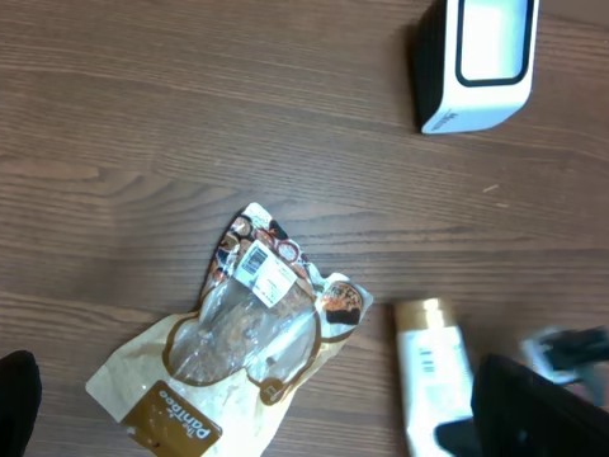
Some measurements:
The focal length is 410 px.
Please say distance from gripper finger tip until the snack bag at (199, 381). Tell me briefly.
Around 26.9 cm, I'd say.
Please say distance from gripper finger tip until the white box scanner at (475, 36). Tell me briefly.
Around 38.8 cm, I'd say.
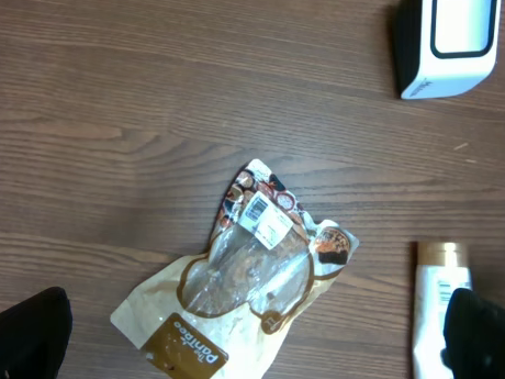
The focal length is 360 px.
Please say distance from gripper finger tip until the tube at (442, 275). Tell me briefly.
Around 34.8 cm, I'd say.
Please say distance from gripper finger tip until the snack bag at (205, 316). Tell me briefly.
Around 27.0 cm, I'd say.
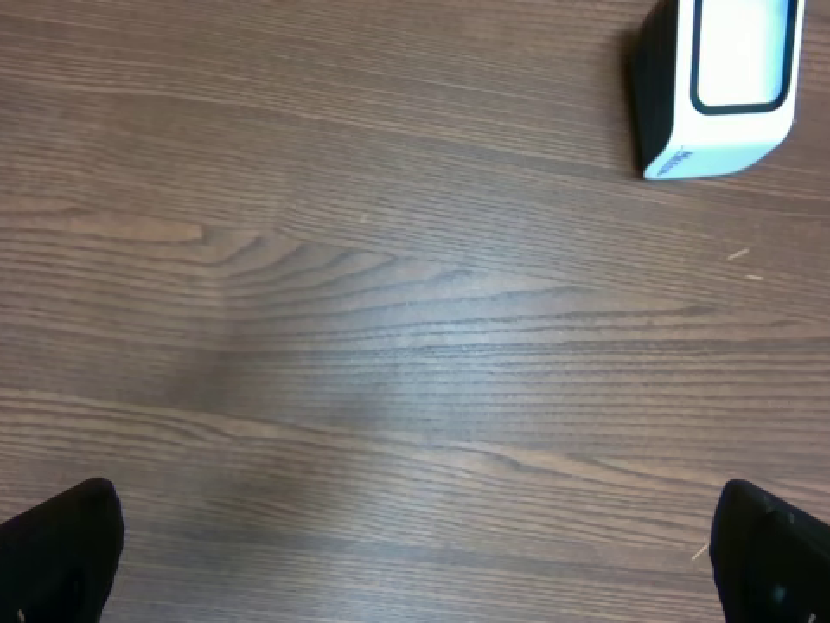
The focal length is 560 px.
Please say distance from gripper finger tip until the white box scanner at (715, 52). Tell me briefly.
Around 38.6 cm, I'd say.
